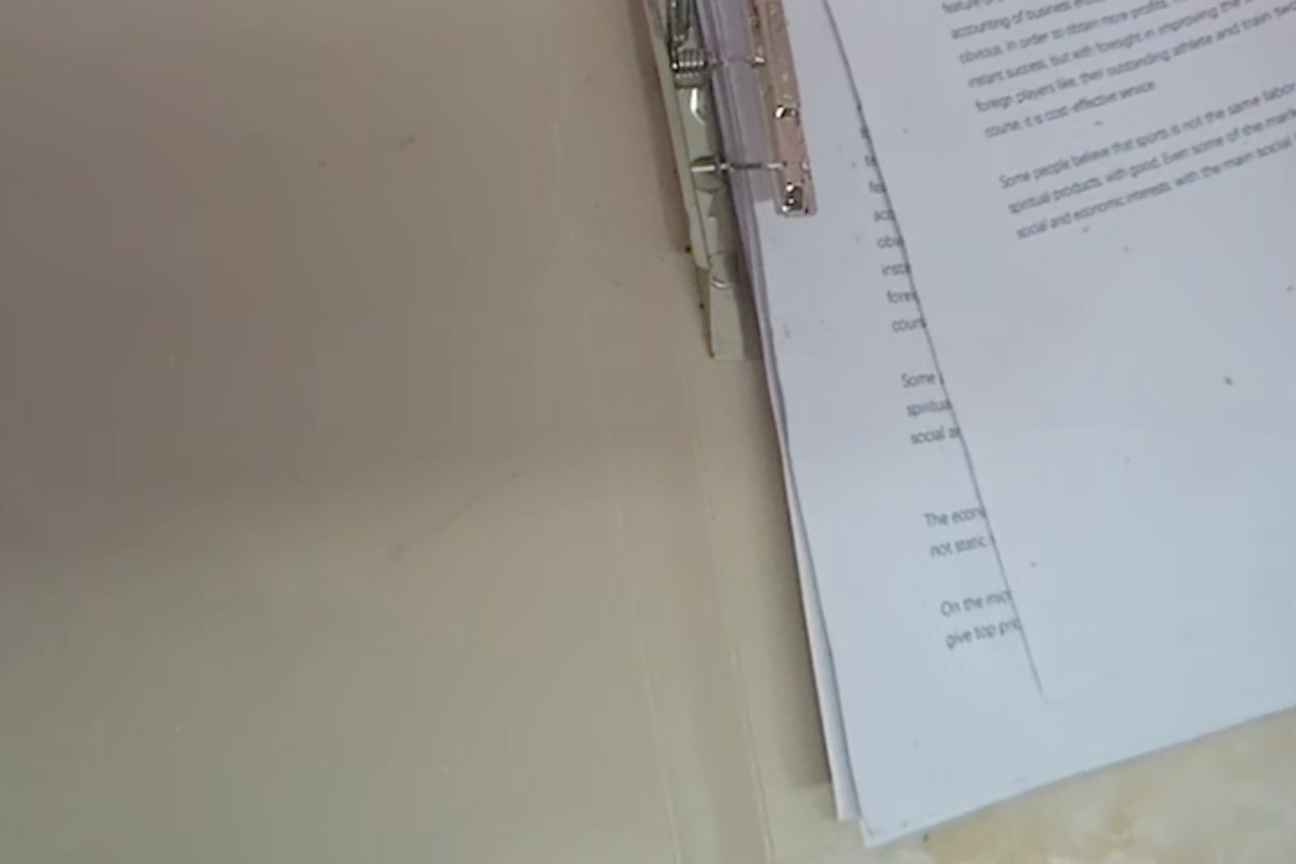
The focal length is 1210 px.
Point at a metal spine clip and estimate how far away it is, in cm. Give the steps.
Location: (711, 34)
Endpoints: (654, 59), (786, 36)
Span in pixels = √((786 - 654)² + (59 - 36)²) = 134 px
True span ≈ 3.2 cm
Distance from the camera = focal length × true span / span in pixels = 1210 × 3.2 / 134 = 28.9 cm
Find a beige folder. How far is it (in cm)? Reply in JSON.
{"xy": [31, 458], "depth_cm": 24.4}
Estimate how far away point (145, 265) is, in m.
0.256
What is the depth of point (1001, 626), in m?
0.289
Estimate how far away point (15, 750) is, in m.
0.235
